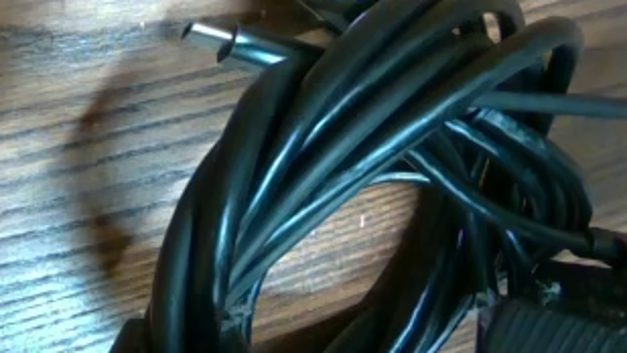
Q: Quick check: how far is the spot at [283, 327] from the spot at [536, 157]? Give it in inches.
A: 2.7 inches
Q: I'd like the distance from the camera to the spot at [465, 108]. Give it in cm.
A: 11.2 centimetres
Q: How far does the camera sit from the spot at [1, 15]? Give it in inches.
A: 4.1 inches
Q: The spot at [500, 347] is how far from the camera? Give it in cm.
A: 14.9 centimetres
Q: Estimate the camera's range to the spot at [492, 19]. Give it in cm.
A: 13.8 centimetres
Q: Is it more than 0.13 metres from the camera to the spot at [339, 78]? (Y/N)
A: N
